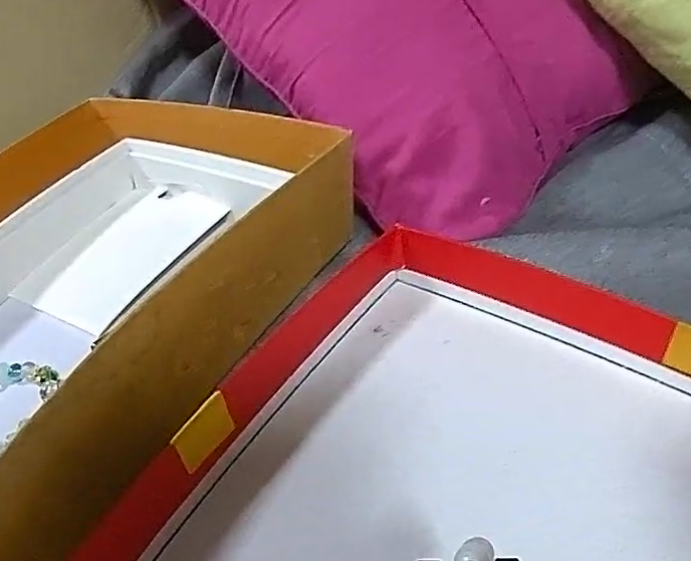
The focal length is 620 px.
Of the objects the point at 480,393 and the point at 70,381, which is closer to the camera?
the point at 70,381

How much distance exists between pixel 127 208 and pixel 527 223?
223 mm

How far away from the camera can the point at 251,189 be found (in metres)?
0.31

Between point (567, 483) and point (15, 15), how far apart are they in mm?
443

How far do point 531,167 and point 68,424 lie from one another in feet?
0.93

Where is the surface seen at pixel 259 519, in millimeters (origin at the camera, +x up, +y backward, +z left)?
(-77, -191, 30)

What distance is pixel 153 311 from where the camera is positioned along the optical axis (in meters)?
0.20

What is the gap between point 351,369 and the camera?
241 mm

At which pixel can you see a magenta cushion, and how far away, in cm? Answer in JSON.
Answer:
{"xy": [377, 20], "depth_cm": 32.2}

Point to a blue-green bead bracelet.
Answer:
(1, 406)

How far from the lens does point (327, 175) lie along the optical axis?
11.02 inches

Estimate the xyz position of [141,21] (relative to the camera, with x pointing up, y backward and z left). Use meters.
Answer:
(0.203, -0.428, 0.161)

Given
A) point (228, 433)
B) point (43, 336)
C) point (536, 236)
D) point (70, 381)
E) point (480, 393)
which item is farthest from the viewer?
point (536, 236)

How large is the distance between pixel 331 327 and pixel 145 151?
0.17 meters

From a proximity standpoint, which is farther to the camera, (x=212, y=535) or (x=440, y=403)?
(x=440, y=403)

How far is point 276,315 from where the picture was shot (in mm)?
270

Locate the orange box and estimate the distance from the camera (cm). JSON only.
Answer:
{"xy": [215, 332], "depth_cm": 23.2}

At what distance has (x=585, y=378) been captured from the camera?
0.23m

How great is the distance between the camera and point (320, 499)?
19.5 cm

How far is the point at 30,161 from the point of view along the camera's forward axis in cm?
33.2
